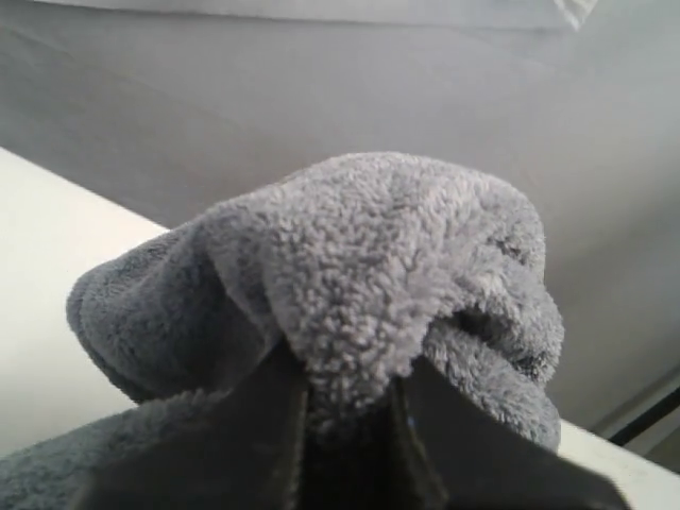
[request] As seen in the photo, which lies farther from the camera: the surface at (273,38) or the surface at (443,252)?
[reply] The surface at (273,38)
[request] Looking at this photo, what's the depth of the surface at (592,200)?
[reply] 767 millimetres
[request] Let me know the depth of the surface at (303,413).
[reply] 76 millimetres
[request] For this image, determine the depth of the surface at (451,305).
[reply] 99 millimetres
